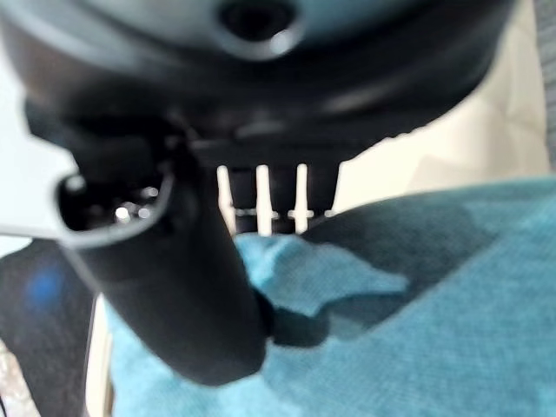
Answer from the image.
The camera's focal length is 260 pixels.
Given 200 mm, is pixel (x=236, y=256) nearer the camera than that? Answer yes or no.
Yes
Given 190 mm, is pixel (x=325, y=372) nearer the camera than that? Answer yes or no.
Yes
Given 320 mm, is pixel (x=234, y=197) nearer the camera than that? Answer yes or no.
Yes
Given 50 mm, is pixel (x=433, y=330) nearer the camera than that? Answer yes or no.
No
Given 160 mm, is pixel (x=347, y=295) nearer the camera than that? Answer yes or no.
Yes
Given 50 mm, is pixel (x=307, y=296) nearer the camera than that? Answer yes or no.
No
